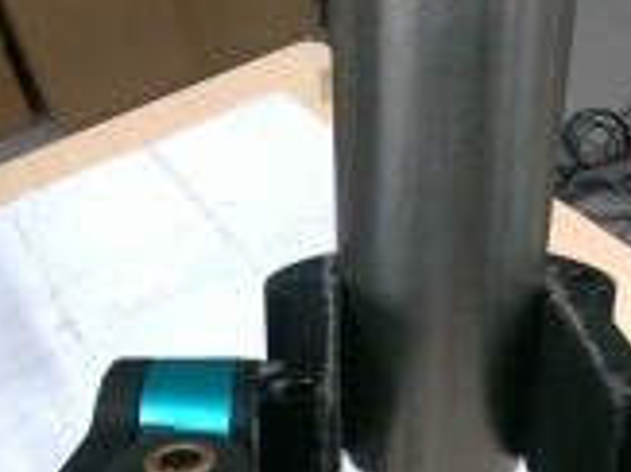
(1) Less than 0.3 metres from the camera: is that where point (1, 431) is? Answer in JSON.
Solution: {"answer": false}
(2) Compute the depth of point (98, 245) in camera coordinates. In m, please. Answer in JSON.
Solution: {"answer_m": 0.647}
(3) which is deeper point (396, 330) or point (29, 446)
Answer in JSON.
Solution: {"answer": "point (29, 446)"}
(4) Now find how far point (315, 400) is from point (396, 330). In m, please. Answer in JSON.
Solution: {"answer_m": 0.022}
